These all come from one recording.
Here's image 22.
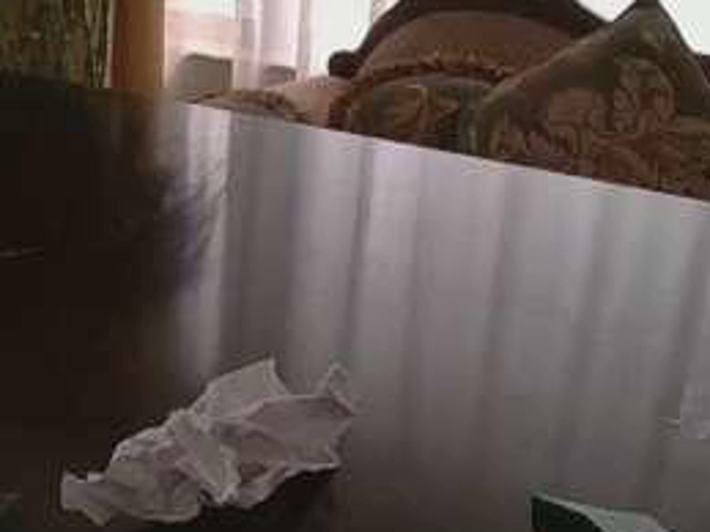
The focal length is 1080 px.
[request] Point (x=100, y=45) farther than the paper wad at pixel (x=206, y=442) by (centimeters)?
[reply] Roughly 183.7 cm.
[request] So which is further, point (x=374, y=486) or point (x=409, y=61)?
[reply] Point (x=409, y=61).
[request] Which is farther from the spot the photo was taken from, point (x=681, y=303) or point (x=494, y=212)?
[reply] Point (x=494, y=212).
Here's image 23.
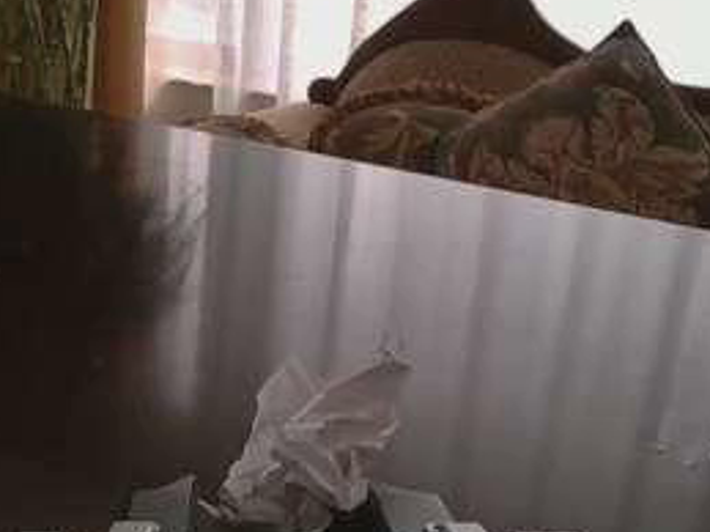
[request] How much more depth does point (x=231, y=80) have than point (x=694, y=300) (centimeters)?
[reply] Roughly 226.9 cm.
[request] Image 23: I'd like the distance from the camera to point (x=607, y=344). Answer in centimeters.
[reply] Roughly 33.4 cm.
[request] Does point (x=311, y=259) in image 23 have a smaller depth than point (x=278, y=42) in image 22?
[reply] Yes.
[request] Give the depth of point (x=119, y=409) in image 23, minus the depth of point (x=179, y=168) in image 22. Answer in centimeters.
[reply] -20.4 cm.
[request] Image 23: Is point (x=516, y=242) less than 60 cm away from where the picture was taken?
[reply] Yes.
